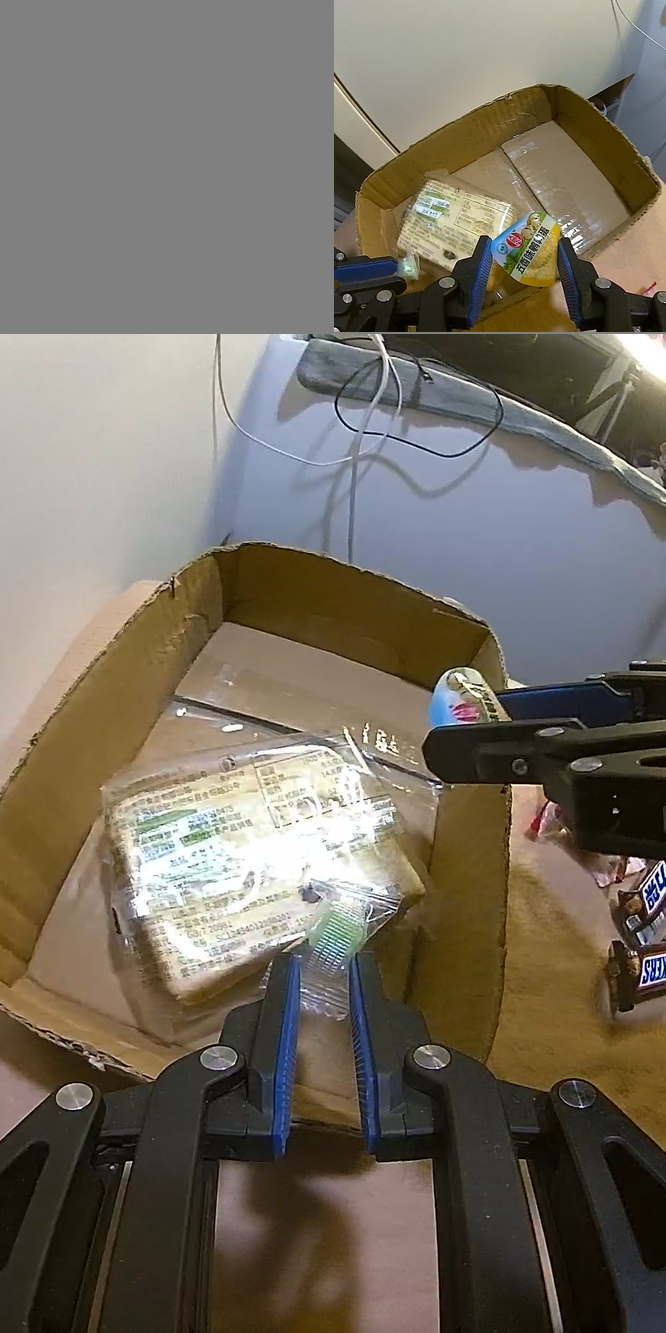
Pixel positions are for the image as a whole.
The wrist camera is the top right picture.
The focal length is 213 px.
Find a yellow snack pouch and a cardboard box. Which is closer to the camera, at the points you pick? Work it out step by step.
Yellow snack pouch: at (529, 248), depth ≈ 10.8 cm
Cardboard box: at (465, 132), depth ≈ 21.8 cm
Depths: 10.8 < 21.8
Answer: yellow snack pouch
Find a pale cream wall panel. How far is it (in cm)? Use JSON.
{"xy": [438, 40], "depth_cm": 18.2}
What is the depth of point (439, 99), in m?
0.245
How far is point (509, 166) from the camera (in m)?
0.239
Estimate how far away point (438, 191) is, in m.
0.192
